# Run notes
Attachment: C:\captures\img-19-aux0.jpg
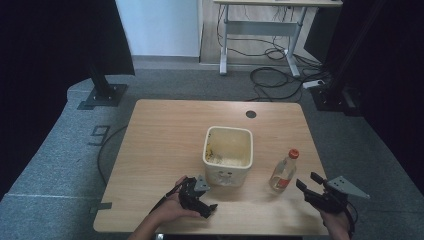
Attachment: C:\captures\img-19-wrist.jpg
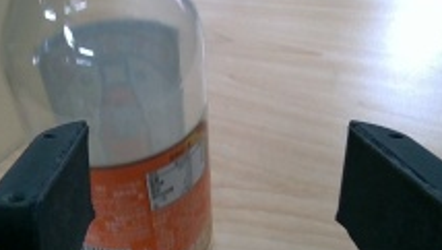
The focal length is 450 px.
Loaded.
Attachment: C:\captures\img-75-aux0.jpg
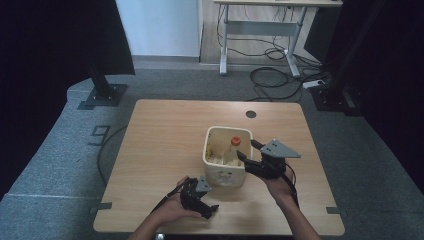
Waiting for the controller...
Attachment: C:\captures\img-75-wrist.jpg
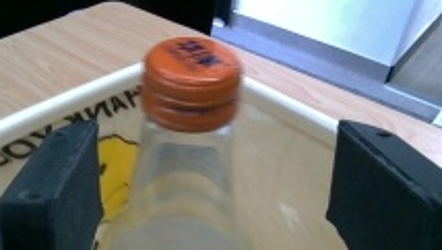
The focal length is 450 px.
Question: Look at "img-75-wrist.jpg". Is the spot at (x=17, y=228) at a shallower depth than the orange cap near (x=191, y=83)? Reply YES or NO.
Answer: YES.

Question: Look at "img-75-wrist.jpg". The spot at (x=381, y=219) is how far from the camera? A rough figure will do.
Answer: 9 centimeters.

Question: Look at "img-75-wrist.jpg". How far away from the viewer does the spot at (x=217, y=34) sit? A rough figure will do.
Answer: 211 centimeters.

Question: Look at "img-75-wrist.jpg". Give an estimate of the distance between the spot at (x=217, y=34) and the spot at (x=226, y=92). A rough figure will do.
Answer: 205 centimeters.

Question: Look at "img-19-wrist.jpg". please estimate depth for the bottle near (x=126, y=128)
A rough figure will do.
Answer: 12 centimeters.

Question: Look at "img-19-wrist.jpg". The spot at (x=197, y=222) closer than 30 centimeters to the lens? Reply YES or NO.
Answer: YES.

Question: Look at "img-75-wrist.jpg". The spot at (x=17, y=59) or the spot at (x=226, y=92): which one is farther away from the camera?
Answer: The spot at (x=17, y=59).

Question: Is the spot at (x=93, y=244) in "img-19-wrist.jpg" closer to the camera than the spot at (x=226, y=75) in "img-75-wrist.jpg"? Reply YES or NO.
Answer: NO.

